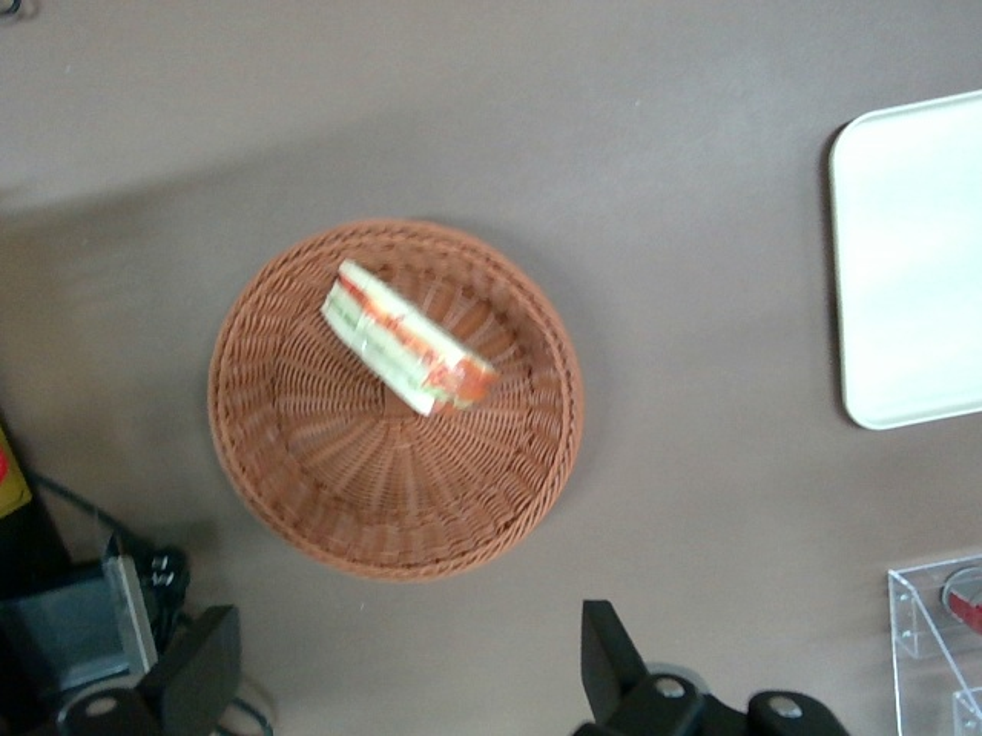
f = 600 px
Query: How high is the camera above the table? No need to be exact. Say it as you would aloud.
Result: fifty centimetres
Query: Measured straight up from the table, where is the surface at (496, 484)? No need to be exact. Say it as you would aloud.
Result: three centimetres
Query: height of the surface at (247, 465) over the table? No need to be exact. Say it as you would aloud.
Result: five centimetres
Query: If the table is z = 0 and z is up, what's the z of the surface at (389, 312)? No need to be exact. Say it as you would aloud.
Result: eight centimetres
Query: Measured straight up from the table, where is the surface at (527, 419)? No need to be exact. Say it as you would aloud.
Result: three centimetres
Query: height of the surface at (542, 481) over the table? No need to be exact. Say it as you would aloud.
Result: five centimetres
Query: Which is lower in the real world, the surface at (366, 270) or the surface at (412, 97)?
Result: the surface at (412, 97)
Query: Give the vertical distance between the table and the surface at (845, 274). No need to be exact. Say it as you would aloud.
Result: zero centimetres
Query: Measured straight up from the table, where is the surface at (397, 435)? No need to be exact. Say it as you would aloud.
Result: two centimetres
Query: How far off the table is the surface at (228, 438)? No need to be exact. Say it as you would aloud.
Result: six centimetres
